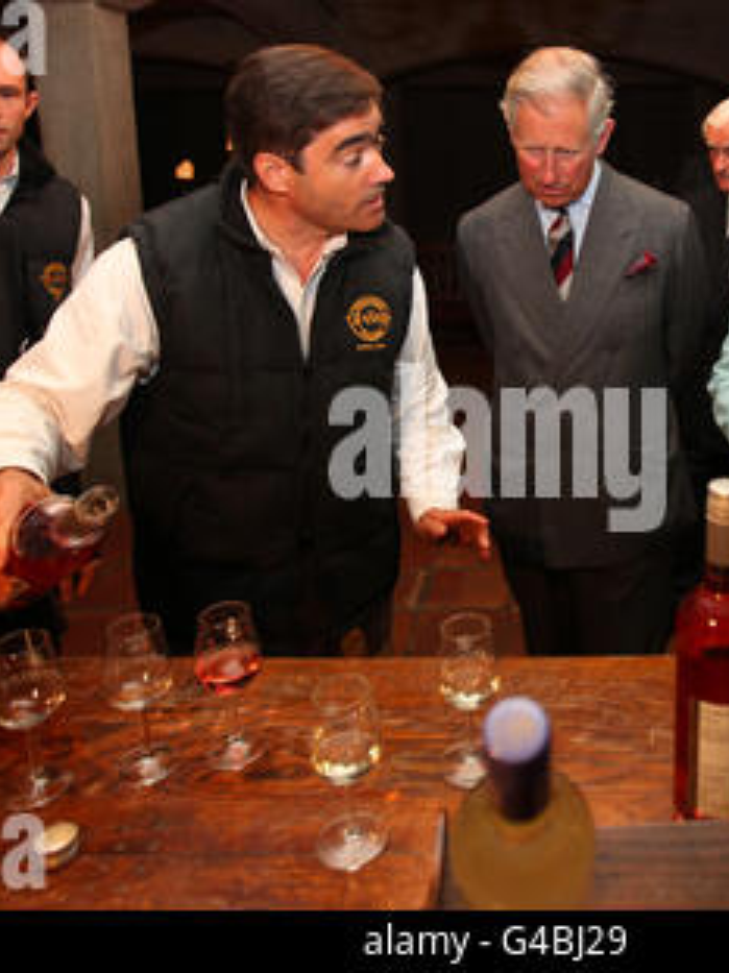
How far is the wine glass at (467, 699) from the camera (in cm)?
142.8
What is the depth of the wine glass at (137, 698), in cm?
141.0
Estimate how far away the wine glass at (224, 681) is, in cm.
150.1
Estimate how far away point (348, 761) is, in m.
1.25
